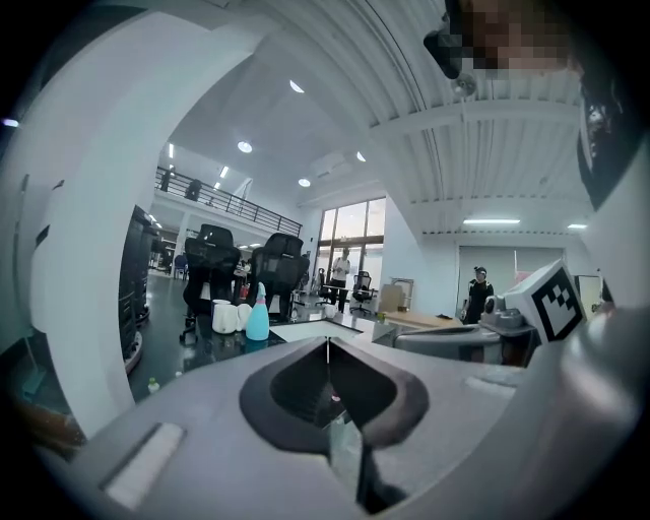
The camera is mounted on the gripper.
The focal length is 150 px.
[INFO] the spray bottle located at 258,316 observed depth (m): 0.49
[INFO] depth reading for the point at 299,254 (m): 1.35
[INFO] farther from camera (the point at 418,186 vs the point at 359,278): point at 359,278
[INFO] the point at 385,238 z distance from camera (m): 5.01
